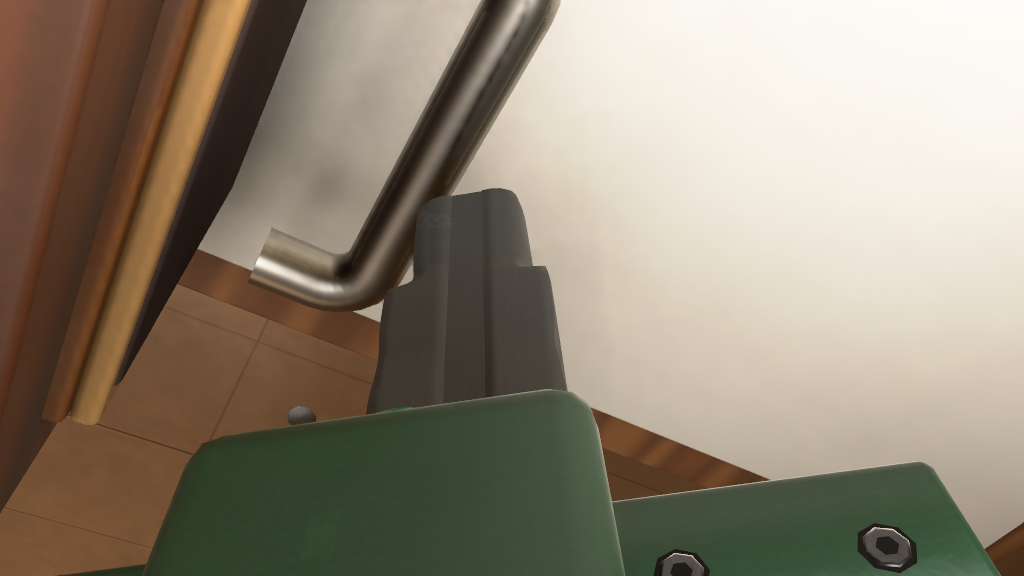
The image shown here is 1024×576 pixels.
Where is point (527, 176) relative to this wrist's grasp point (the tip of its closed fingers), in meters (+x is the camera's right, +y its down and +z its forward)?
(0.012, -0.029, 0.091)

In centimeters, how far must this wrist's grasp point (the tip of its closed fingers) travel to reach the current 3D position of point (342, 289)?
5.4

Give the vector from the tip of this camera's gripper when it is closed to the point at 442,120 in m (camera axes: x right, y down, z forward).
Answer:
(-0.009, -0.030, 0.012)

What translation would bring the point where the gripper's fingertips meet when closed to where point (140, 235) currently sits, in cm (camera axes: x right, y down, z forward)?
(-5.8, -0.1, -2.6)

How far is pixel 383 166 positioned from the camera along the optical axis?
9.65 inches

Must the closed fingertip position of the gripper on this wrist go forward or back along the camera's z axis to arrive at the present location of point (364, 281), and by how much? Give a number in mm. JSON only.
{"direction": "forward", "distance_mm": 36}

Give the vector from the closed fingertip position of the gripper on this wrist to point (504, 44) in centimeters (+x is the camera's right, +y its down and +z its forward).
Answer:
(0.5, -4.4, 0.2)

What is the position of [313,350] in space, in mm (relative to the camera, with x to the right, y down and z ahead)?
(-336, 106, 1276)

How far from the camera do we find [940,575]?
0.205 feet

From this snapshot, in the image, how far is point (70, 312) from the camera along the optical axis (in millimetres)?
137

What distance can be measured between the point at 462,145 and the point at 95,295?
0.267 feet

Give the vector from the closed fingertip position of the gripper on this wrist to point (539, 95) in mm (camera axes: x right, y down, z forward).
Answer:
(15, -51, 75)

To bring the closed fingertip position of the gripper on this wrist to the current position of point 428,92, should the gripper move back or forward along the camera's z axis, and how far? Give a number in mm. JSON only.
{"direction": "forward", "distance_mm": 73}

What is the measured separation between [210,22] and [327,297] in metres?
0.10

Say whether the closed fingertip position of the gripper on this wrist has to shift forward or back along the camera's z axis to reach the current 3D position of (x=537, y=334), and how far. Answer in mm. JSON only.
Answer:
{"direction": "back", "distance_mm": 47}

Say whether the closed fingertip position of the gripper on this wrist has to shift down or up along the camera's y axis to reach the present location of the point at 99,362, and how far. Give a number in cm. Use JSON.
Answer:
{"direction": "down", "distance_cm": 2.3}

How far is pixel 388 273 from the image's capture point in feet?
0.63

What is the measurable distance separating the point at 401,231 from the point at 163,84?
0.08 m

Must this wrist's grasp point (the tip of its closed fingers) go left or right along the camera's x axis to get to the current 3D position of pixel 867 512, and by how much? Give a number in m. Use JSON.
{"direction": "right", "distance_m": 0.039}

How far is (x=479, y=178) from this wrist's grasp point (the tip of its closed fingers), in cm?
9.5
